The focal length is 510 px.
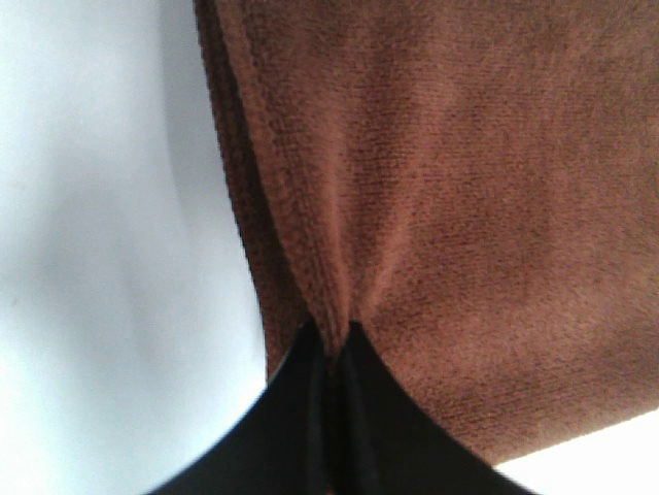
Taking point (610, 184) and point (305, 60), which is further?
point (610, 184)

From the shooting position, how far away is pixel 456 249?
0.527ft

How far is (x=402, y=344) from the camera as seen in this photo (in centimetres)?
15.0

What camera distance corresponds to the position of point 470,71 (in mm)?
156

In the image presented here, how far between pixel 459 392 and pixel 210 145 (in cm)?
10.5

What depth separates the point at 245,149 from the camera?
128 mm

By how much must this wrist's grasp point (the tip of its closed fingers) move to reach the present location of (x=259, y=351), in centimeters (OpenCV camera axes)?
(-2.1, 0.8, 4.1)

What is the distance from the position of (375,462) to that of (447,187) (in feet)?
0.350

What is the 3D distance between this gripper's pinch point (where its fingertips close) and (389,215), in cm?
4.7

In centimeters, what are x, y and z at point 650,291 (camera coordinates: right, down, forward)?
(12.2, 2.5, 19.4)

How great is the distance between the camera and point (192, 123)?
13.6 cm

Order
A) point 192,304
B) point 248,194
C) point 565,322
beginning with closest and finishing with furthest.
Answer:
point 248,194, point 192,304, point 565,322

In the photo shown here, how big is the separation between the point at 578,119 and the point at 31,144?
16.7 centimetres

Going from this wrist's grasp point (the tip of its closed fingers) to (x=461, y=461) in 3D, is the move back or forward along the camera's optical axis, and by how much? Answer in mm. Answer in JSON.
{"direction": "back", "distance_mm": 55}

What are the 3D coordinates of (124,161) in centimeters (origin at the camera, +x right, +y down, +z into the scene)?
(-5.3, -1.7, 13.4)

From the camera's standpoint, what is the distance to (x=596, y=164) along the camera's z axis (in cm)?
18.1

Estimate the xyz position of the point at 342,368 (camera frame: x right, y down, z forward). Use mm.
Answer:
(3, 27, 94)

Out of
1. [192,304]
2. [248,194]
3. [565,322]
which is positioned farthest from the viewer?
[565,322]

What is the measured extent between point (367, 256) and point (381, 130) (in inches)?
1.42

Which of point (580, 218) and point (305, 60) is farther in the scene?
point (580, 218)

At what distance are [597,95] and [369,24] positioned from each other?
0.295 feet

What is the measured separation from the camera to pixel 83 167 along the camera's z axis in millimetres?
131

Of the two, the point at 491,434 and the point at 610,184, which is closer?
the point at 491,434

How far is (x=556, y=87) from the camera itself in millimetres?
170

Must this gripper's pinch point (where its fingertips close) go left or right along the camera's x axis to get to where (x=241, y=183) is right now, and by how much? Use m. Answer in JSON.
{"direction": "left", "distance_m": 0.022}

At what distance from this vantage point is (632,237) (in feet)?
0.622
